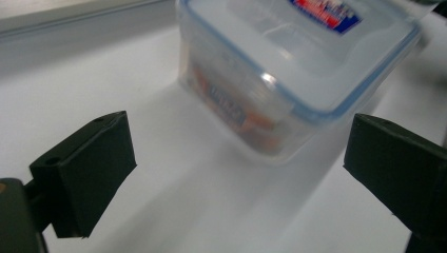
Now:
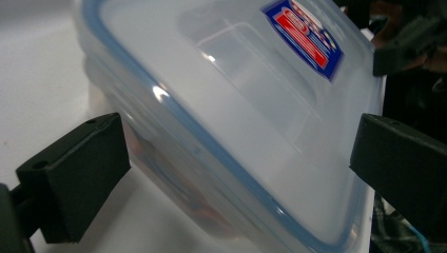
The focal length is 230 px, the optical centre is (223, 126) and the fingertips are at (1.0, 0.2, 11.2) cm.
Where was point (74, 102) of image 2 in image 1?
[171, 73]
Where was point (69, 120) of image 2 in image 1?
[168, 81]
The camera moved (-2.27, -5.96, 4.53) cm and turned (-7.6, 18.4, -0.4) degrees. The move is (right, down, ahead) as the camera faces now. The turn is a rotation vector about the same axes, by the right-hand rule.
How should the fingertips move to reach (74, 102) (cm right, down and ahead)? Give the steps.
In image 1: (171, 73)
Lens distortion: small
Without the rotation = (171, 73) rotated by (7.6, -18.4, 0.4) degrees = (80, 28)
Disparity in y = 28 - 102 = -74 px
Pixels from centre = 28 - 126 = -98 px
Depth = (focal length * move down - pixels from centre * move ahead) / disparity = (230 * (-5.96) - (-98) * 4.53) / (-74) = (-1370.8 - (-443.94)) / (-74) = -926.86 / (-74) = 12.5 cm
Right of the camera = (x - centre x) * depth / focal length = (74 - 223) * 12.5 / 230 = -8.1 cm
Down from the camera = (y - centre y) * depth / focal length = (102 - 126) * 12.5 / 230 = -1.3 cm
From the fingertips = (right, down, depth) - fingertips = (-8.1, -1.3, 12.5) - (1.0, 0.2, 11.2) = (-9.1, -1.5, 1.3) cm
Between the fingers? no
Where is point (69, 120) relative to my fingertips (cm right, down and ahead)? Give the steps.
In image 1: (168, 81)
Lens distortion: small
Without the rotation = (168, 81) rotated by (7.6, -18.4, 0.4) degrees = (76, 38)
Disparity in y = 38 - 120 = -82 px
Pixels from centre = 38 - 126 = -88 px
Depth = (focal length * move down - pixels from centre * move ahead) / disparity = (230 * (-5.96) - (-88) * 4.53) / (-82) = (-1370.8 - (-398.64)) / (-82) = -972.16 / (-82) = 11.9 cm
Right of the camera = (x - centre x) * depth / focal length = (69 - 223) * 11.9 / 230 = -8.0 cm
Down from the camera = (y - centre y) * depth / focal length = (120 - 126) * 11.9 / 230 = -0.3 cm
From the fingertips = (right, down, depth) - fingertips = (-8.0, -0.3, 11.9) - (1.0, 0.2, 11.2) = (-9.0, -0.5, 0.7) cm
Between the fingers? no
